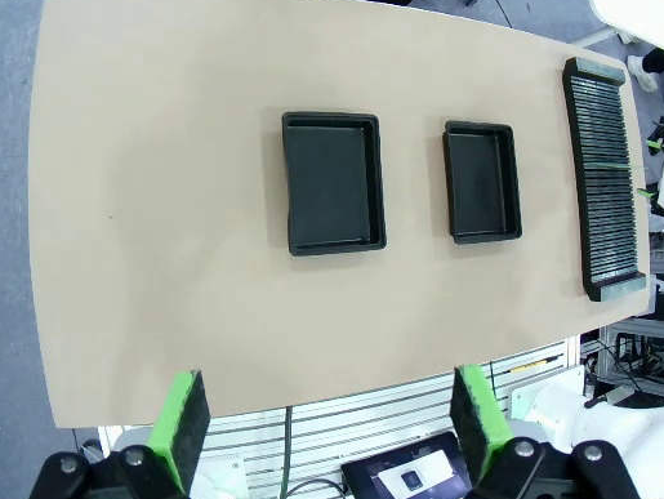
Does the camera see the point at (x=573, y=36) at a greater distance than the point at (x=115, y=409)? yes
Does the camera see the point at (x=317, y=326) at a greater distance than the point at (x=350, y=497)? no
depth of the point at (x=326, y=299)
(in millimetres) As far as I can tell, the point at (x=326, y=299) is 645 millimetres from the camera.
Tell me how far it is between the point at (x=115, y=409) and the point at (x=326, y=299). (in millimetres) The point at (x=115, y=409) and the point at (x=326, y=299) sit about 329 millimetres from each other.
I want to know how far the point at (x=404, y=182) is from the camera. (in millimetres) Relative to the camera, the point at (x=404, y=182) sits at a depth of 684 millimetres.
